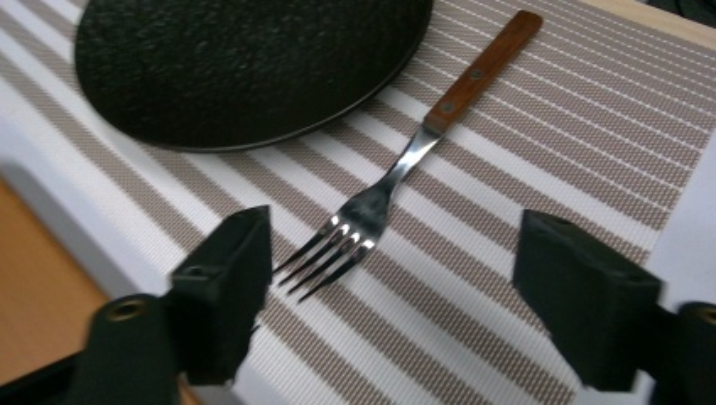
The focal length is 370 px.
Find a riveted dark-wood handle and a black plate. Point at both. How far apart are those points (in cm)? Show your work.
Riveted dark-wood handle: pixel (522, 26), depth ≈ 20.5 cm
Black plate: pixel (220, 75), depth ≈ 21.0 cm
Gap in the image plane ≈ 17.4 cm
Depth gap = 21.0 - 20.5 = 0.5 cm
Straight-line distance = √(gap in the image plane² + depth gap²) = √(17.4² + 0.5²) = 17.4 cm
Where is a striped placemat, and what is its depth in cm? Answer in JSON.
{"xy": [574, 145], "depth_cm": 18.1}
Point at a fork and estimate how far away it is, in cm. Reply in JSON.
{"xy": [341, 243], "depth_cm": 17.1}
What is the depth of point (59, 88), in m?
0.230
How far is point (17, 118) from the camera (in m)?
0.222
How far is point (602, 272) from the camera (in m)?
0.069
